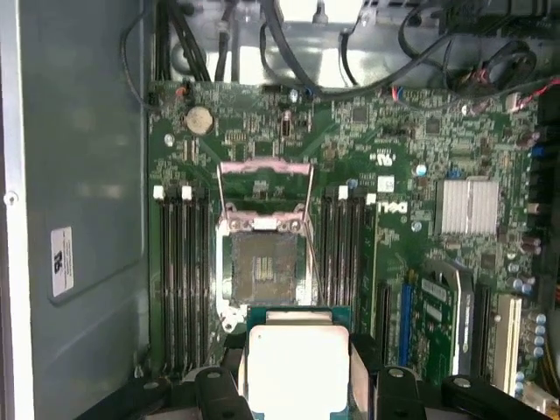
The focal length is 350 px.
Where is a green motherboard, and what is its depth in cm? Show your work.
Location: (372, 172)
Edge pixels: (150, 226), (520, 239)
Size in pixels = sqrt((520 - 150)**2 + (239 - 226)**2) = 370 px
Actual size ~ 29.9 cm
Distance from the camera = focal length * actual size / size in pixels = 350 * 29.9 / 370 = 28.3 cm
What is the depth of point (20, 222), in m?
0.121
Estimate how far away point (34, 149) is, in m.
0.137
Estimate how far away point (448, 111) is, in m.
0.271
